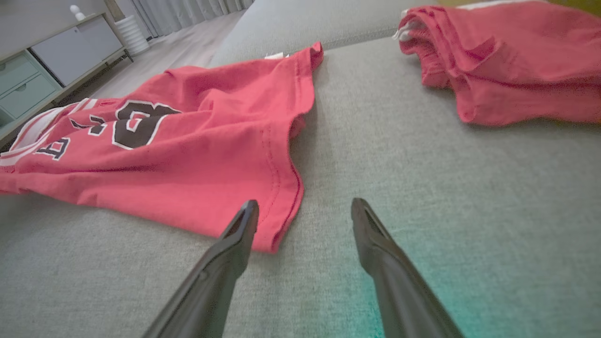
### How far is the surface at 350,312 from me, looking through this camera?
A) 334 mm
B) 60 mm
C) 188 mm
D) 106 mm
D

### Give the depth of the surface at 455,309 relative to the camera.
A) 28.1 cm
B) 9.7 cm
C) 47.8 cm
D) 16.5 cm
B

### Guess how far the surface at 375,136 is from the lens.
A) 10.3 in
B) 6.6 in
B

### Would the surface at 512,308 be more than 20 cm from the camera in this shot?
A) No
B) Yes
A

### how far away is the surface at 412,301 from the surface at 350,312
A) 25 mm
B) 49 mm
B

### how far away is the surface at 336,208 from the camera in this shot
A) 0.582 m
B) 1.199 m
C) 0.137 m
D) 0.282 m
C

